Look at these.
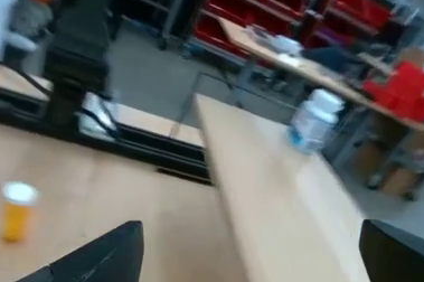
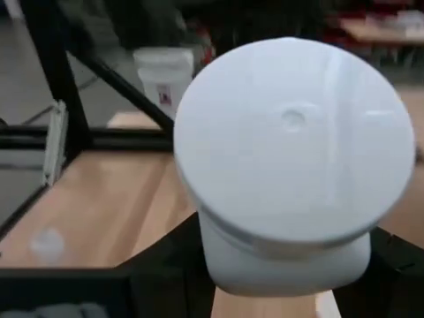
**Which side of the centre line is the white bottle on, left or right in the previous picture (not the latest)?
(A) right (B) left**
(A) right

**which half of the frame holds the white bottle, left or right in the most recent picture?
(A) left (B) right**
(B) right

